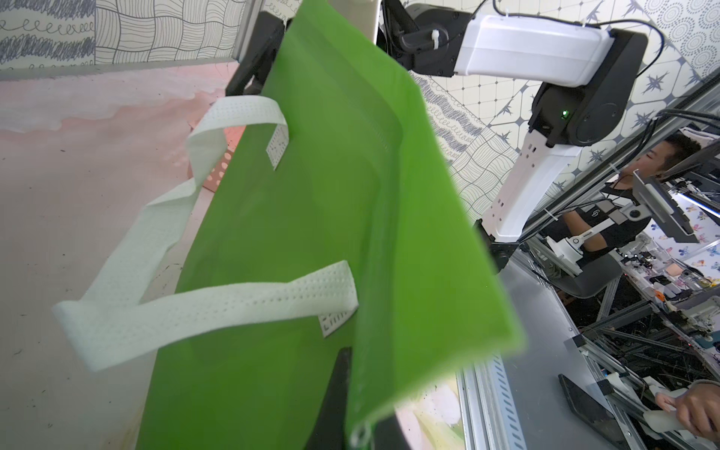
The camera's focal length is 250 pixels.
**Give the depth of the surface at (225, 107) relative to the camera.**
Around 5.9 in

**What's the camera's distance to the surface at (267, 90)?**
Around 7.0 in

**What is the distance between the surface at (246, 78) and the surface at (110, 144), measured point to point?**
Around 10.7 in

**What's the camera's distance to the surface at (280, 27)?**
Around 7.9 in

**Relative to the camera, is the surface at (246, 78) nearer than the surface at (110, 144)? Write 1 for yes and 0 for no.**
1

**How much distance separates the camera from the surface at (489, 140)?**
Around 28.9 in

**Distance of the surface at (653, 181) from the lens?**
Around 24.8 in

